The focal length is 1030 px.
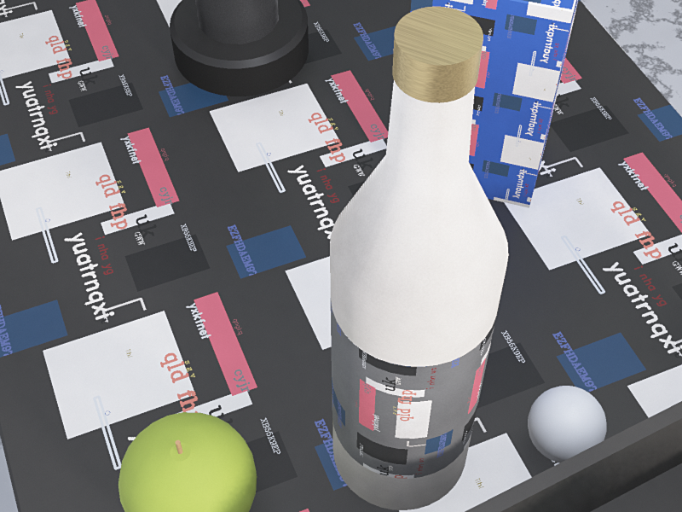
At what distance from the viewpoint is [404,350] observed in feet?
1.421

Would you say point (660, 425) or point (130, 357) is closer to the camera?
point (660, 425)

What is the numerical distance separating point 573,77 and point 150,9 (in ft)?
1.104

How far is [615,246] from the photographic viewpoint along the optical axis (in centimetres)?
67.3

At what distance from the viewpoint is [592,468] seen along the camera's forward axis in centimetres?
50.1

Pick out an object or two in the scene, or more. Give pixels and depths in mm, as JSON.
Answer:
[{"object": "ball", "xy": [565, 422], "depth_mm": 549}]

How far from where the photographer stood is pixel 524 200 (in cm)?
68.8

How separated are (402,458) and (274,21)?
14.54 inches

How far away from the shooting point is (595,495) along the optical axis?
53.9 cm

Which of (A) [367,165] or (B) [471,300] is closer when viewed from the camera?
(B) [471,300]

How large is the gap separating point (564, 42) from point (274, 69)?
9.50 inches

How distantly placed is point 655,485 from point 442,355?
0.663ft

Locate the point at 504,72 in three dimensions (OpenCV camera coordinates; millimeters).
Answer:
(97, -109, 607)

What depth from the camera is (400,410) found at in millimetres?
473

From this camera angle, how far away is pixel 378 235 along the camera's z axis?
0.403 m

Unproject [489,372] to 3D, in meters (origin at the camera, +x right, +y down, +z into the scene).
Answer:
(0.089, 0.070, 0.614)

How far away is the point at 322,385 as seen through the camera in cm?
60.9

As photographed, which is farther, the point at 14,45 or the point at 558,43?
the point at 14,45
